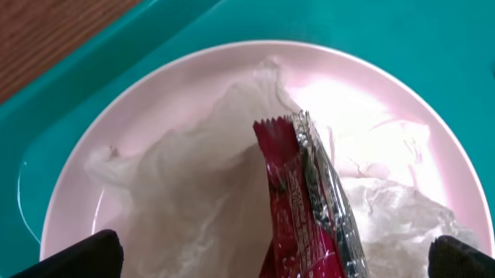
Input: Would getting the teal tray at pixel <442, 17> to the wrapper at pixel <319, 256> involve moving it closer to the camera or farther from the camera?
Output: closer
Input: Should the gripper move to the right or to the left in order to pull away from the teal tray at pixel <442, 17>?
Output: left
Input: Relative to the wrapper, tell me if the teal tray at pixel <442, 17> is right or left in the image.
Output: right
